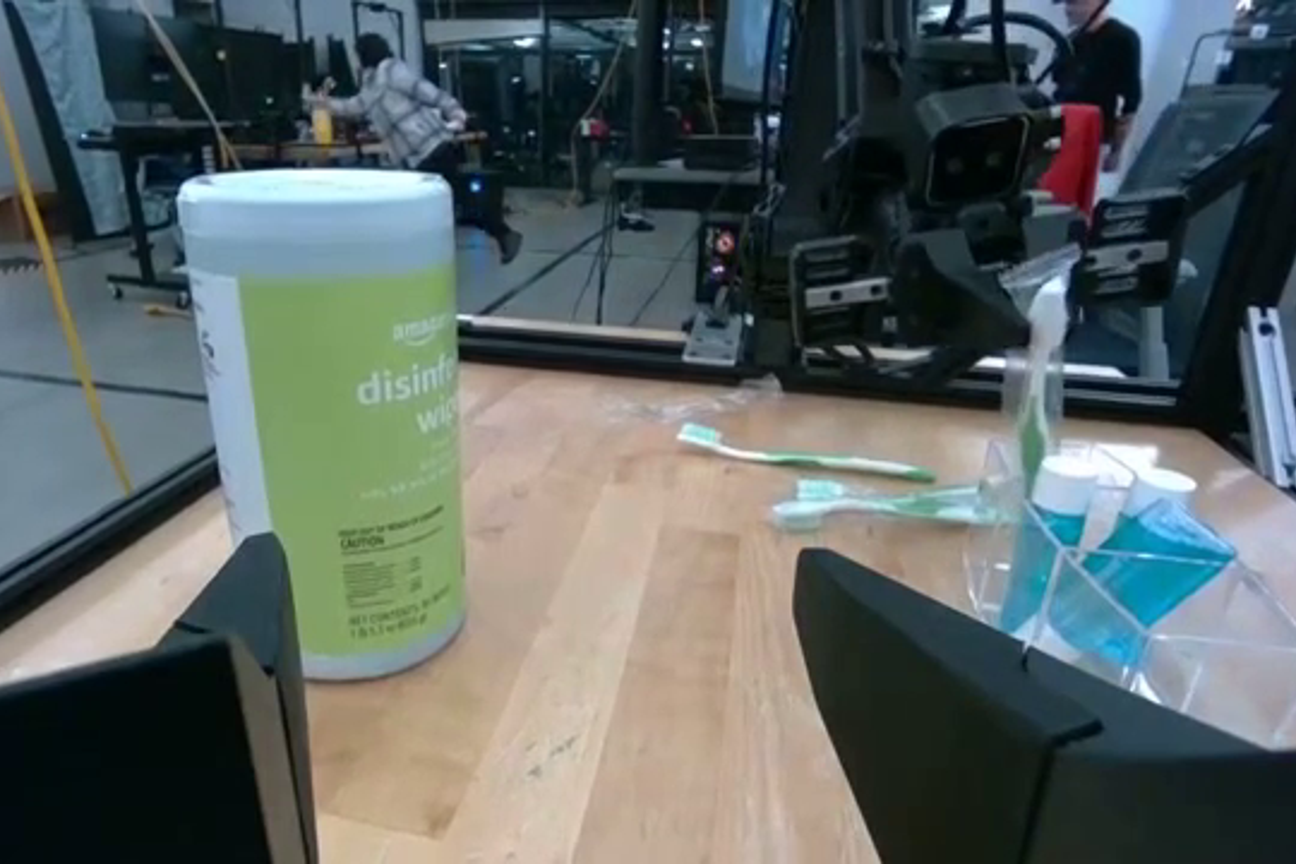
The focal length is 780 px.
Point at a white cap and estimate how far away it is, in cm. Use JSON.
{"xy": [1066, 478], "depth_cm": 33.8}
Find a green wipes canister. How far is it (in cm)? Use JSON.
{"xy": [318, 243], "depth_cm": 27.1}
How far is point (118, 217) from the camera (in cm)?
516.1
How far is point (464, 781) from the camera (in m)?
0.30
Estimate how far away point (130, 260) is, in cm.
502.4
